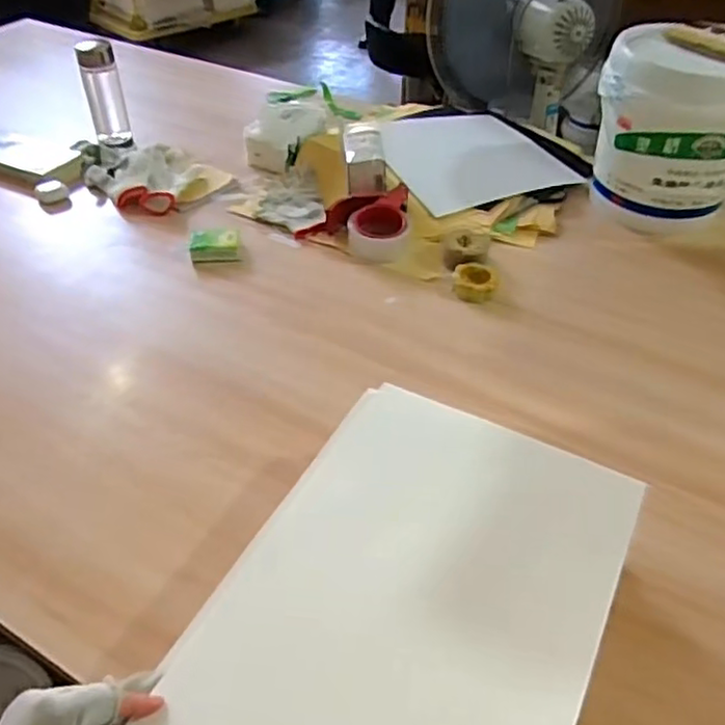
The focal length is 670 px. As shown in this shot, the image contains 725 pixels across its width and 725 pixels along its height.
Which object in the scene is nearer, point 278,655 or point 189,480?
point 278,655

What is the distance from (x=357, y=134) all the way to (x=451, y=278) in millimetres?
308

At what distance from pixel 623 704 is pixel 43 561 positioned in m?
0.554

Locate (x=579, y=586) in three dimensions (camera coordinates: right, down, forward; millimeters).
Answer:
(165, 170, 512)

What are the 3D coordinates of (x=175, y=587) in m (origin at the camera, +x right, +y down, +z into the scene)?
(-0.178, 0.213, 0.638)

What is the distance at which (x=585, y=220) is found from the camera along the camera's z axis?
110.9 centimetres

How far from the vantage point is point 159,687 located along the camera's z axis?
1.514 feet

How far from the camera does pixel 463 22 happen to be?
1.365 m

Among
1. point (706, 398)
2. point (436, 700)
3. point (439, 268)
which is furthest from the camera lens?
point (439, 268)

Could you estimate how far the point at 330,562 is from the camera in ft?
1.761

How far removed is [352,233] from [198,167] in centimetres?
35.4

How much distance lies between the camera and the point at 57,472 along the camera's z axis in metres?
0.738

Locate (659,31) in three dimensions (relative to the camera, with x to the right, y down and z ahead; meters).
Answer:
(0.451, -0.503, 1.023)

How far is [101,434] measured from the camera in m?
0.776

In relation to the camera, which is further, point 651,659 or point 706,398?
point 706,398

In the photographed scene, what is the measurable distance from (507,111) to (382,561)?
1.143 meters

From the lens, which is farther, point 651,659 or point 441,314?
point 441,314

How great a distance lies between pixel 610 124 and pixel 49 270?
88.1 centimetres

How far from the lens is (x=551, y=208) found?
112.1 centimetres

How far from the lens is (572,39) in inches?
47.75

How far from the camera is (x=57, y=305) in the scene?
91.0 cm

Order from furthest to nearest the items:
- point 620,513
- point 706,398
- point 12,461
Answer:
point 706,398, point 12,461, point 620,513

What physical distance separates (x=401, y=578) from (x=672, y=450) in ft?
1.381
